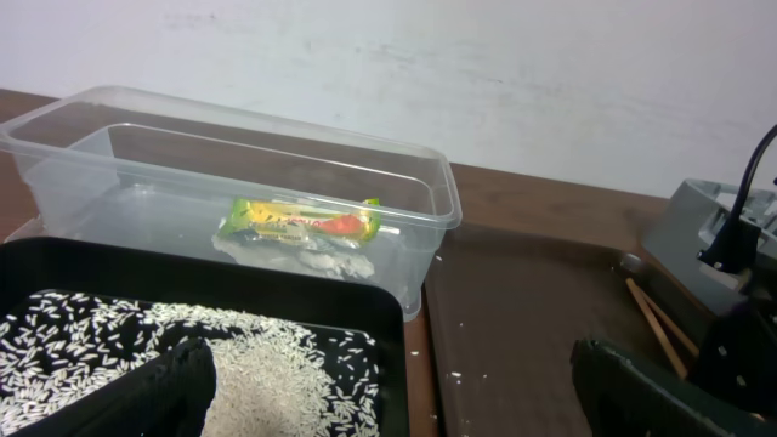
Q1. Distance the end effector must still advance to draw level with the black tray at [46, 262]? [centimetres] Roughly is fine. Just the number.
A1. 16

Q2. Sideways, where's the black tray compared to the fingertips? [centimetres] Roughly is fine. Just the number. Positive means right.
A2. -24

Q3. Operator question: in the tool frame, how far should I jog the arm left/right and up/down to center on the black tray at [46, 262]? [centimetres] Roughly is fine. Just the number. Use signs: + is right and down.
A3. [-24, 7]

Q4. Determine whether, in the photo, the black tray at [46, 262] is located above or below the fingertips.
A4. above

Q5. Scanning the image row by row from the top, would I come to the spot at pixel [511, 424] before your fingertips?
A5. no

